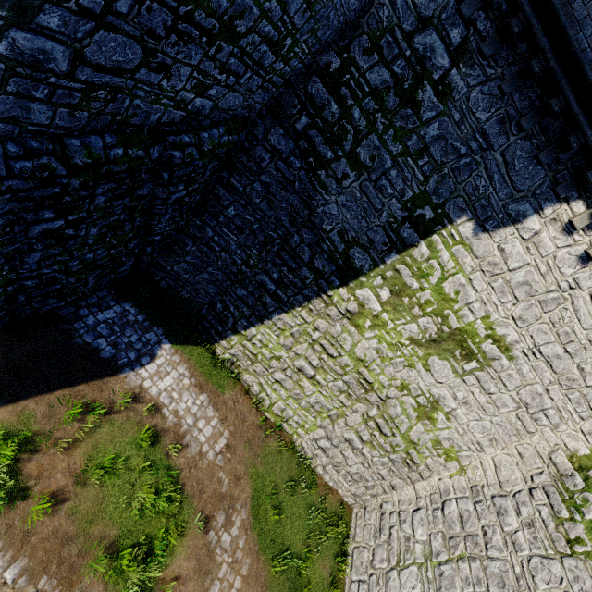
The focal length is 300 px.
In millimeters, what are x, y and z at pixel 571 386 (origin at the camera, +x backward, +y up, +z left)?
(-9734, -2966, -9050)

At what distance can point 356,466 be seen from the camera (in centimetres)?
1269

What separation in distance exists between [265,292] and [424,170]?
21.0ft

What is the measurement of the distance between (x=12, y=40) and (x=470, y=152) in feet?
30.5

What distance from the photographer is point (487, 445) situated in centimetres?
1146

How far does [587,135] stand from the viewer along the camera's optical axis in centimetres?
698

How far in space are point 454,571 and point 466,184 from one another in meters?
12.2

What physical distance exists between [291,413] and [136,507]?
6.11 metres

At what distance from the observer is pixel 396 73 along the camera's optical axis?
786cm

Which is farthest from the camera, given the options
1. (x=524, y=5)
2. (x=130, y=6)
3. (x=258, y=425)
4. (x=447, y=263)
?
(x=258, y=425)

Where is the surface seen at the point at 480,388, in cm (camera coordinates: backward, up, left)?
(-1065, -334, -664)

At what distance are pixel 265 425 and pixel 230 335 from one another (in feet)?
12.8

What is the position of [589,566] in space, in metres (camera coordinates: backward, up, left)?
(-7.95, -7.27, -7.89)

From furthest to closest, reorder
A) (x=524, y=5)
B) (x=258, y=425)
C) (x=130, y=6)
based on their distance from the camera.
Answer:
(x=258, y=425), (x=524, y=5), (x=130, y=6)

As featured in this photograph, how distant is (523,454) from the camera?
1097cm

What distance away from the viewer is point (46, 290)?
23.2 feet

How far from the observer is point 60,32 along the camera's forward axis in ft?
11.5

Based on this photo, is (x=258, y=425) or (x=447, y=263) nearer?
(x=447, y=263)

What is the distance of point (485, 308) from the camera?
9531 mm

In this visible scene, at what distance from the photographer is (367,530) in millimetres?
12555

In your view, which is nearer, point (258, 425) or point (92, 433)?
point (92, 433)

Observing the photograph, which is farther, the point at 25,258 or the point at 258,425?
the point at 258,425

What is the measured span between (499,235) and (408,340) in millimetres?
4396
